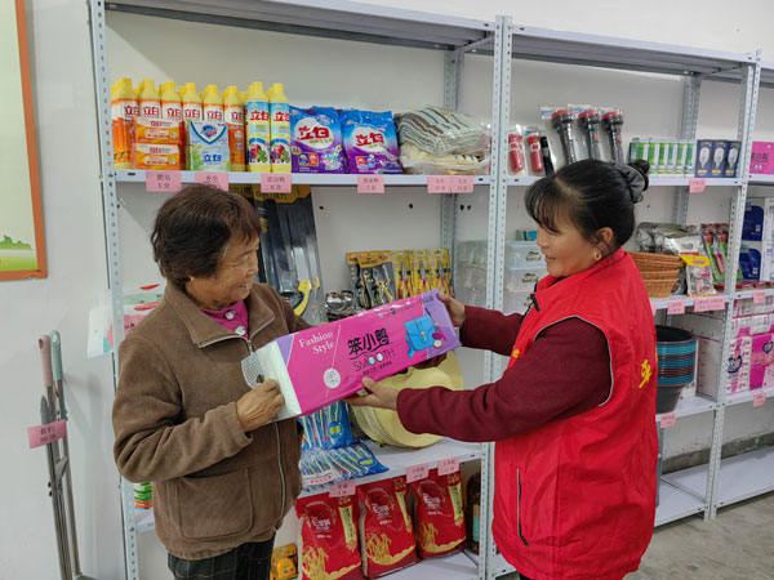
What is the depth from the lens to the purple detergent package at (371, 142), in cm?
210.0
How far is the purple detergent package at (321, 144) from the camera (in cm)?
200.0
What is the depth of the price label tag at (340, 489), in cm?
204.3
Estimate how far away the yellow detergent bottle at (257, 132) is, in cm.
182.2
